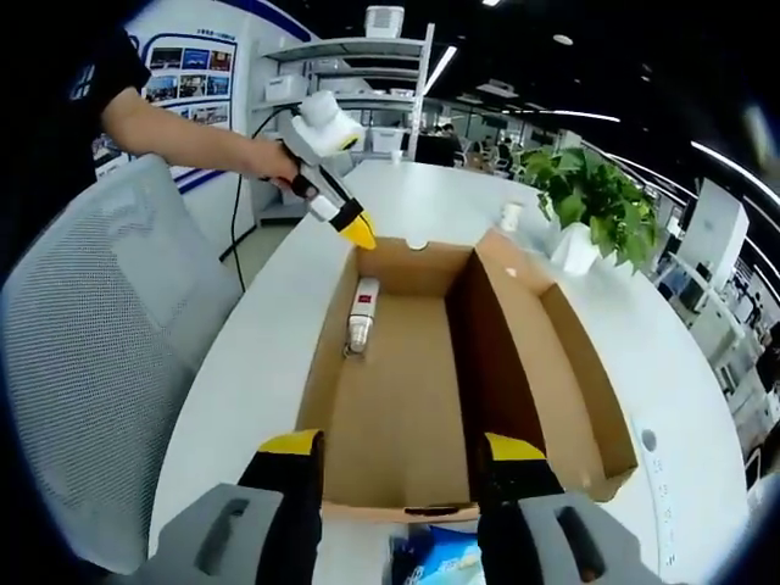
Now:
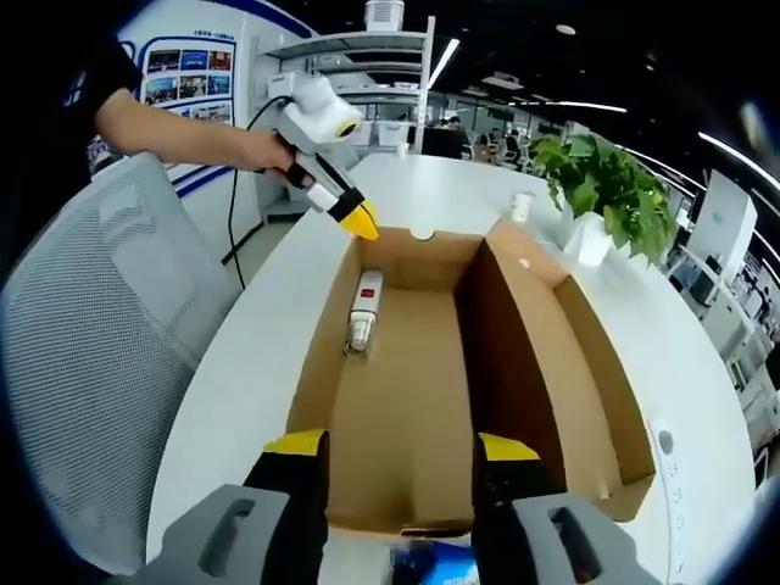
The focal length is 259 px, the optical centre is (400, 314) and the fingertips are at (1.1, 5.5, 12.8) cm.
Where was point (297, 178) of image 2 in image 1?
[302, 189]
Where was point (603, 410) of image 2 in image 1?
[586, 409]
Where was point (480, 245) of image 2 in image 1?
[470, 255]
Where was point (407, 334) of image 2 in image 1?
[402, 338]
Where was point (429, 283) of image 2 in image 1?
[422, 290]
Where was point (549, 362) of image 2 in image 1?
[532, 364]
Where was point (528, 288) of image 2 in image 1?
[514, 295]
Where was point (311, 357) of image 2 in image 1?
[315, 358]
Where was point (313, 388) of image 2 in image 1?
[315, 386]
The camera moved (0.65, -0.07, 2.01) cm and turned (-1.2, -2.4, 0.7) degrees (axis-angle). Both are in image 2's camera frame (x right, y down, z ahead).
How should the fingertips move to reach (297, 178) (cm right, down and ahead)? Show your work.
Same point in image 1: (302, 189)
Lens distortion: noticeable, but triangulation still works here
Corrected for the turn = (302, 189) rotated by (1.2, 2.4, -0.7) degrees = (312, 185)
Parallax in x = 312 - 297 = 15 px
Pixels from centre = 312 - 400 = -88 px
Depth = (focal length · move right - pixels from centre · move ahead) / parallax = (259 · 0.65 - (-88) · 2.01) / 15 = (168.35 - (-176.88)) / 15 = 345.23 / 15 = 23.0 cm
Right of the camera ≈ -10.9 cm
Down from the camera ≈ -14.4 cm
Offset = (right, down, depth) - fingertips = (-10.9, -14.4, 23.0) - (1.1, 5.5, 12.8) = (-12.0, -19.9, 10.2) cm
If I closed now, would that point be between the fingertips? no
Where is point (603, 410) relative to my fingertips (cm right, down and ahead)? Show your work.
Same point in image 1: (586, 409)
Lens distortion: too large to triangulate
Estimated depth ≈ 20.4 cm
Right of the camera ≈ 22.3 cm
Down from the camera ≈ 10.5 cm
Offset = (right, down, depth) - fingertips = (22.3, 10.5, 20.4) - (1.1, 5.5, 12.8) = (21.2, 5.0, 7.6) cm
If I closed now, would that point be between the fingertips? no
